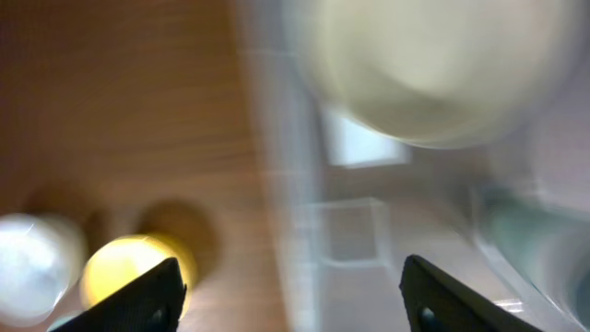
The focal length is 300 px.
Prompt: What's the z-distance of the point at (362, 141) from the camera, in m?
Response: 0.329

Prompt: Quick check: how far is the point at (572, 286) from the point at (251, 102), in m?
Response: 0.313

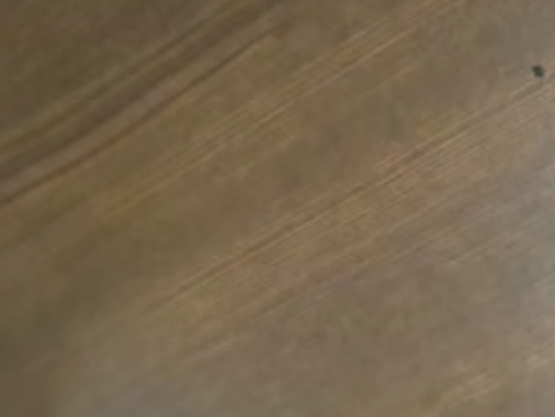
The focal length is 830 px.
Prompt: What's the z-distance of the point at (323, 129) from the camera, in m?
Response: 0.356

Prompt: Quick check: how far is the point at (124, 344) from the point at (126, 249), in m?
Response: 0.046

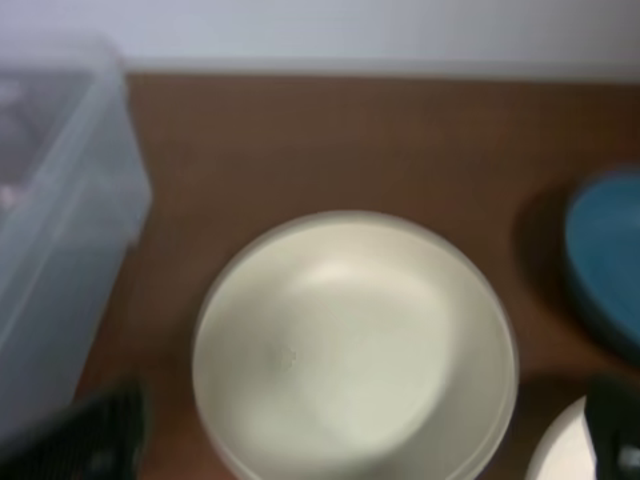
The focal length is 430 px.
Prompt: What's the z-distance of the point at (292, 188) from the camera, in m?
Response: 0.435

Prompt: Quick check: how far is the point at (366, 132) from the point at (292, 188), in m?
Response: 0.121

